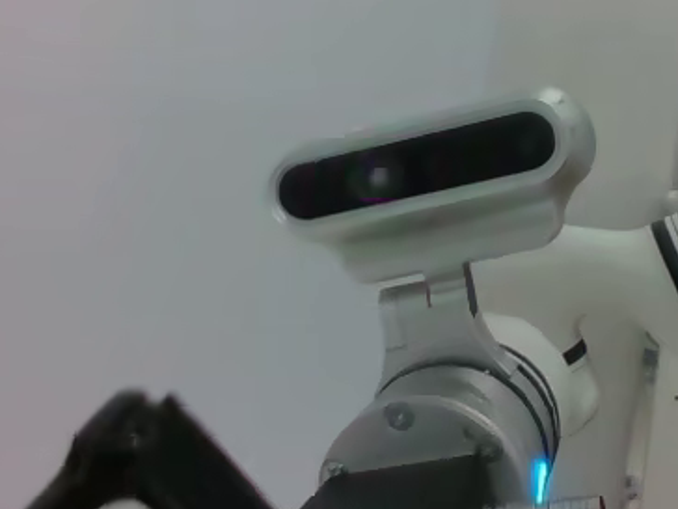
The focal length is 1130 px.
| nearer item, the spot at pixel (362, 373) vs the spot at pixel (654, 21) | the spot at pixel (362, 373) |
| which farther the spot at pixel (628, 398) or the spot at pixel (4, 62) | the spot at pixel (628, 398) |
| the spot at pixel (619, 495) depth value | 1.807 m |
